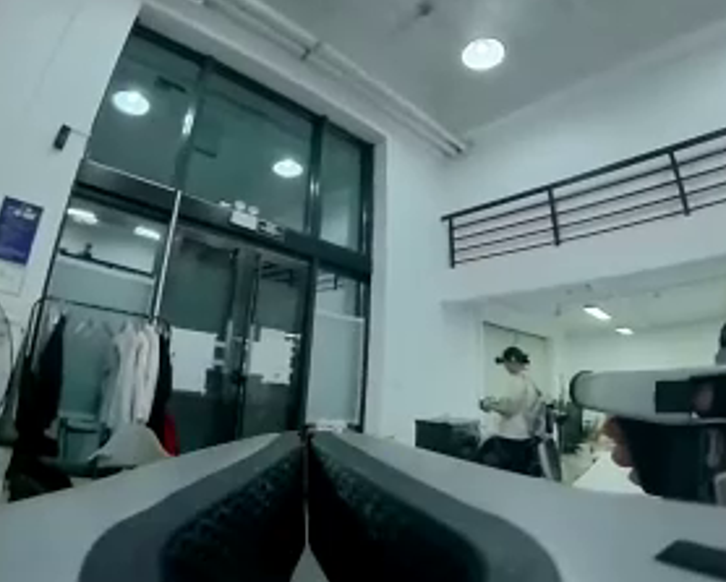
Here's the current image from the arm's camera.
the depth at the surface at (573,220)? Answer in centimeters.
523.1 cm

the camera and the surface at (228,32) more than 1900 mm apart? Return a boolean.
true

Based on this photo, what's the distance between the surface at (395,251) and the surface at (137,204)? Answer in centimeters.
349.3 cm

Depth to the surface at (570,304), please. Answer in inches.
239.3 in

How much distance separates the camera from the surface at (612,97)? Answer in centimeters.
521.1 cm

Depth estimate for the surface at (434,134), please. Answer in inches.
246.0 in

